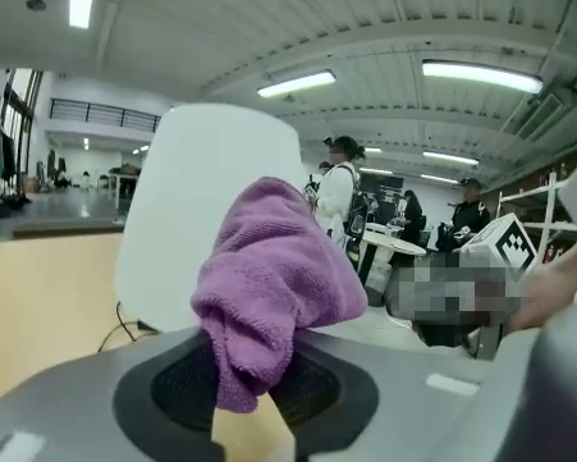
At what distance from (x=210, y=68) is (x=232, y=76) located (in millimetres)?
370

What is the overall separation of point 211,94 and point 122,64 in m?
1.631

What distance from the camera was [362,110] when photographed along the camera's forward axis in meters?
3.366

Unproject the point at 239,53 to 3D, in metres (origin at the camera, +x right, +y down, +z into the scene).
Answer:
(-0.510, -2.417, 1.979)

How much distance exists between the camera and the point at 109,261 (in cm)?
45.0

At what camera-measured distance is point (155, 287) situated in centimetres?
10.8

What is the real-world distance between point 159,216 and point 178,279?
45mm

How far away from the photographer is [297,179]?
151 mm

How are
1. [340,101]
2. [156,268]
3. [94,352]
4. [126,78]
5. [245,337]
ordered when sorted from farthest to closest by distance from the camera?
[340,101] → [126,78] → [94,352] → [156,268] → [245,337]

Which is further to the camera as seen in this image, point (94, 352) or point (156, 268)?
point (94, 352)

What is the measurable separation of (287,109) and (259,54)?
1741 millimetres

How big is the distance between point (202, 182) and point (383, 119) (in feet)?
14.213

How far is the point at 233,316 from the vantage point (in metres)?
0.087

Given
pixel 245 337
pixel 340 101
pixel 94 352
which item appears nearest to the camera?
pixel 245 337

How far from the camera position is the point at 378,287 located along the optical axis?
9.011 feet

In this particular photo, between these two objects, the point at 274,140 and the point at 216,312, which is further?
the point at 274,140

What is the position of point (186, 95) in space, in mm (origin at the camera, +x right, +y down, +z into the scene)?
(-1775, -2586, 2782)

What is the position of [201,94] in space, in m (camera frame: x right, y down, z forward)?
(-1.525, -2.659, 2.932)

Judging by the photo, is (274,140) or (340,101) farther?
(340,101)

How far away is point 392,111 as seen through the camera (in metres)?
3.106

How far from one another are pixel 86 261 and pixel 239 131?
2.234 ft

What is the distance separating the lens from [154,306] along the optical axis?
0.351 feet

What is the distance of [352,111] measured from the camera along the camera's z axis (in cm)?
346.4
